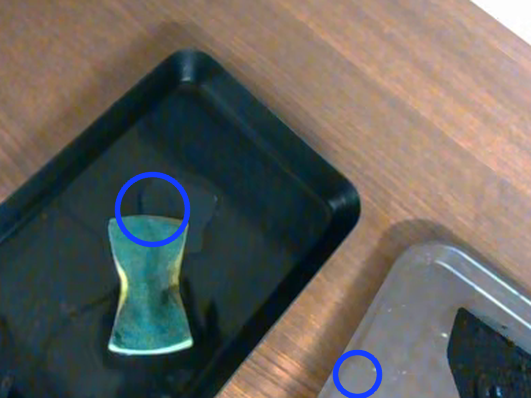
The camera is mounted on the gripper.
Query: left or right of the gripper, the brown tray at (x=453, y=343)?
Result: Right.
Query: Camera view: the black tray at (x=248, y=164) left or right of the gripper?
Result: Right.
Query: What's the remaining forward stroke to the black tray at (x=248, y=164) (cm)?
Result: 26.2 cm.
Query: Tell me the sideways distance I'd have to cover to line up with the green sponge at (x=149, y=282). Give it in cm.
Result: 5.8 cm left.
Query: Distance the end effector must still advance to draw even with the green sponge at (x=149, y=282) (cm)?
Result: 16.9 cm.
